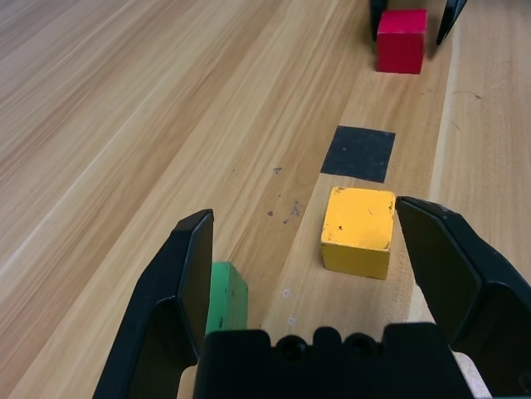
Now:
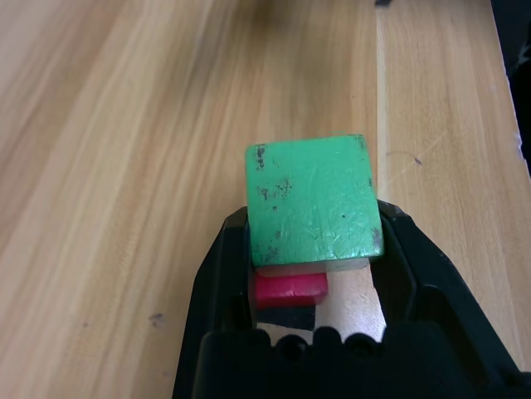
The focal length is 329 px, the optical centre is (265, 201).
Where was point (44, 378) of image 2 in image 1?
[207, 193]
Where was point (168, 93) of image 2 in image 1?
[297, 61]
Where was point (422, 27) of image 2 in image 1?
[495, 19]
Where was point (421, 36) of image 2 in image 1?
[492, 25]
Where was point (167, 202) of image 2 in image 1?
[290, 115]
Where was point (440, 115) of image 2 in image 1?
[501, 71]
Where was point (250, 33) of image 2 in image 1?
[357, 29]
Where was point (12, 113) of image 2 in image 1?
[199, 72]
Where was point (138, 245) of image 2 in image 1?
[270, 135]
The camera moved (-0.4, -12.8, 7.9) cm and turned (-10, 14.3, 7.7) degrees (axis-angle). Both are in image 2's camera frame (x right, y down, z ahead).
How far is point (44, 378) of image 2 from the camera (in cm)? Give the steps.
Match in image 1: (207, 193)
Lens distortion: small
Corrected for the turn = (207, 193) rotated by (10, -14.3, -7.7) degrees = (110, 146)
Parallax in y = 146 - 378 = -232 px
Pixels from centre = 146 - 201 = -55 px
Depth = (focal length * move down - pixels from centre * move ahead) / parallax = (329 * (-12.8) - (-55) * 7.9) / (-232) = (-4211.2 - (-434.5)) / (-232) = -3776.7 / (-232) = 16.3 cm
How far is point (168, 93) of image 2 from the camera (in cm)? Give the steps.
Match in image 1: (297, 61)
Lens distortion: small
Corrected for the turn = (297, 61) rotated by (10, -14.3, -7.7) degrees = (188, -14)
Parallax in y = -14 - 93 = -107 px
Pixels from centre = -14 - 201 = -215 px
Depth = (focal length * move down - pixels from centre * move ahead) / parallax = (329 * (-12.8) - (-215) * 7.9) / (-107) = (-4211.2 - (-1698.5)) / (-107) = -2512.7 / (-107) = 23.5 cm
